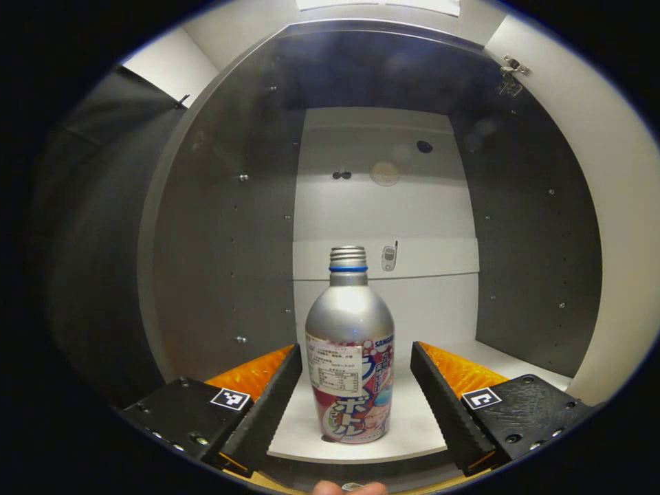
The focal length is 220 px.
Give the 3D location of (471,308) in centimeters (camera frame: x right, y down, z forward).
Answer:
(25.0, 12.6, 31.9)

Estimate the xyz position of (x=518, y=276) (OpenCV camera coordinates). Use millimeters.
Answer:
(260, 46, 222)

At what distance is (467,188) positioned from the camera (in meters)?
0.354

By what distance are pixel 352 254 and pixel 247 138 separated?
0.168m

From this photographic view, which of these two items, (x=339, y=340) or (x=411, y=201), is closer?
(x=339, y=340)

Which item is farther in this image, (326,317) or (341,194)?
(341,194)

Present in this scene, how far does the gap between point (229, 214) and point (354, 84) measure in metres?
0.397

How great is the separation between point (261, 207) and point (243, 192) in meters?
0.047

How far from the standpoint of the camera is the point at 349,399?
0.112 meters

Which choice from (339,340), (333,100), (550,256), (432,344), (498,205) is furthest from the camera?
(333,100)

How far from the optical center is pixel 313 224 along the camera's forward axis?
362mm

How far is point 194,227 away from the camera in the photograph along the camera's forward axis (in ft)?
0.407

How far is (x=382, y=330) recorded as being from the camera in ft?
0.408

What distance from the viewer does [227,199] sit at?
0.165m

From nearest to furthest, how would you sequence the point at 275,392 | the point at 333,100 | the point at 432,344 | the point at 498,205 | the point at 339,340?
1. the point at 275,392
2. the point at 339,340
3. the point at 498,205
4. the point at 432,344
5. the point at 333,100

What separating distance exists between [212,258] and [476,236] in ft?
1.308

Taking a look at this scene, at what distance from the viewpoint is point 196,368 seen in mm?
101

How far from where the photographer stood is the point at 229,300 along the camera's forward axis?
16.3cm

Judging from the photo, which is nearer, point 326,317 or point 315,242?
point 326,317

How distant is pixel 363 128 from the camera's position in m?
0.401

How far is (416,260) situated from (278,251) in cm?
21.4

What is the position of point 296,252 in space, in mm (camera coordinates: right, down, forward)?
(-54, 9, 353)

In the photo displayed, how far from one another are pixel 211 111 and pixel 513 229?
0.381 m
